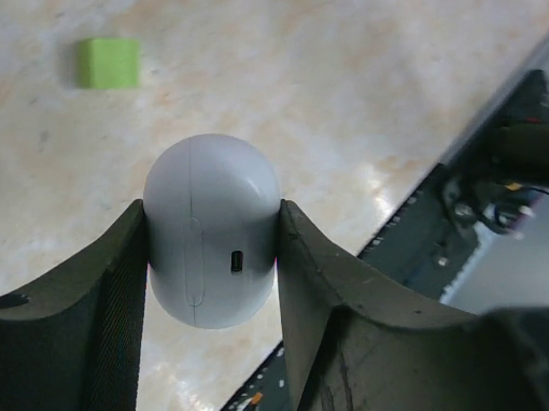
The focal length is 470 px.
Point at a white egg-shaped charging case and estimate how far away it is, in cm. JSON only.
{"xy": [212, 231], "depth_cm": 12.7}
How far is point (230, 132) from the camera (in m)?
0.308
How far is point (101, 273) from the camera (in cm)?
8.8
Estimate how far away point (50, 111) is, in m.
0.247
